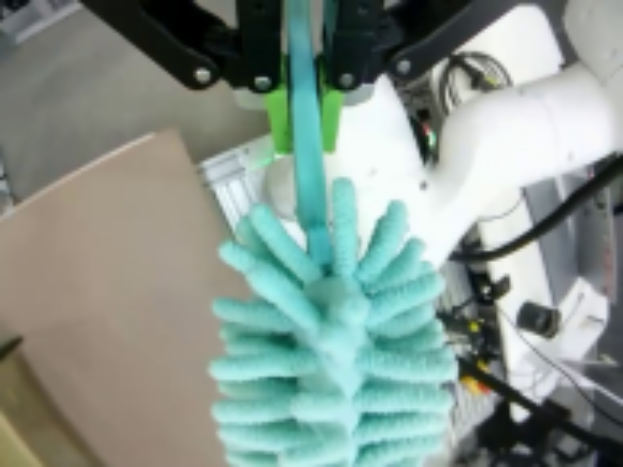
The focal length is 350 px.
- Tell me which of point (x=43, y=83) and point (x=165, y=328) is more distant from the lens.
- point (x=43, y=83)
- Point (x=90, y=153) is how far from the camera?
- 117.5cm
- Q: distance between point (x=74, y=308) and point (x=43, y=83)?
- 118.9cm
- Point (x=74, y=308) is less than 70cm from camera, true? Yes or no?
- yes
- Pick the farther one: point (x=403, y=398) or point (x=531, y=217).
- point (x=531, y=217)
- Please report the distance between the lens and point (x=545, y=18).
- 79.7cm
